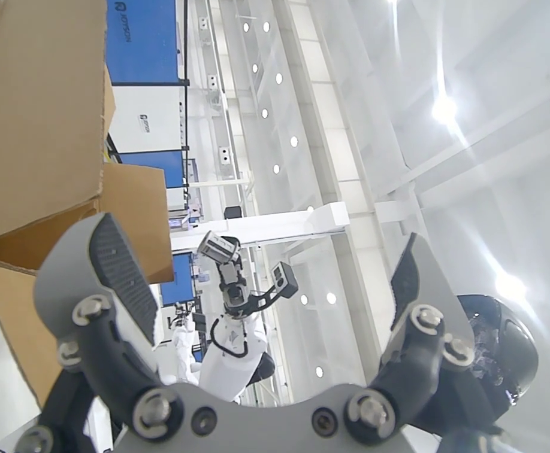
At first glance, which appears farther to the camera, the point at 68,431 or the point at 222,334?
the point at 222,334

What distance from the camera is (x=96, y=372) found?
6.5 centimetres

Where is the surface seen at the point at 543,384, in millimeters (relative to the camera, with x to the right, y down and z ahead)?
(3242, 1924, 3319)

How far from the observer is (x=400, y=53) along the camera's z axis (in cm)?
433.5

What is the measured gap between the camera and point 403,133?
181.30 inches

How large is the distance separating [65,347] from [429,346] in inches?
3.74

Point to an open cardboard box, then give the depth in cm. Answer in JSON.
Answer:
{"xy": [23, 102], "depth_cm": 17.7}

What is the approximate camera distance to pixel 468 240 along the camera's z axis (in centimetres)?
405.8

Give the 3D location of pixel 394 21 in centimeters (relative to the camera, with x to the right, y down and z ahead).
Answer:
(184.4, -317.0, 428.4)

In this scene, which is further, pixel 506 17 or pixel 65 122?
pixel 506 17

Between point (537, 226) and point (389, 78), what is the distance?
2980 millimetres

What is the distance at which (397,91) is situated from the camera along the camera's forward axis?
4492mm

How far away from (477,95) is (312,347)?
5.367 metres

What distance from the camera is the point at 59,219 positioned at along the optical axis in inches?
17.45

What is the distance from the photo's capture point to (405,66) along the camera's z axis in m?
4.308

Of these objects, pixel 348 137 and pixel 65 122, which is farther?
pixel 348 137

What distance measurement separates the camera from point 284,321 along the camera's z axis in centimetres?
656.3

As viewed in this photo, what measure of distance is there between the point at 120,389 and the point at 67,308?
0.031 m
